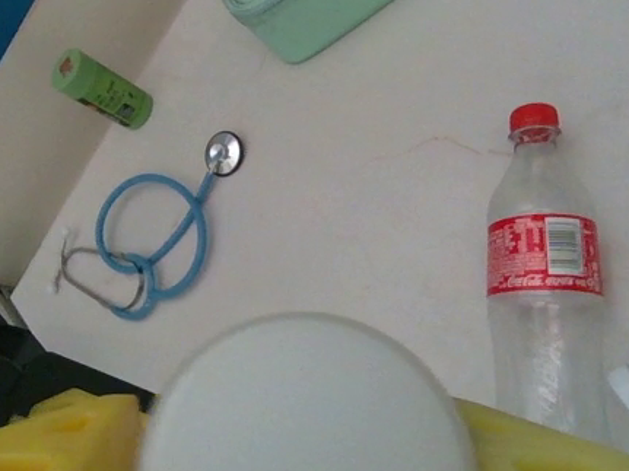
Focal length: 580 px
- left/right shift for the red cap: Right 0.17 m
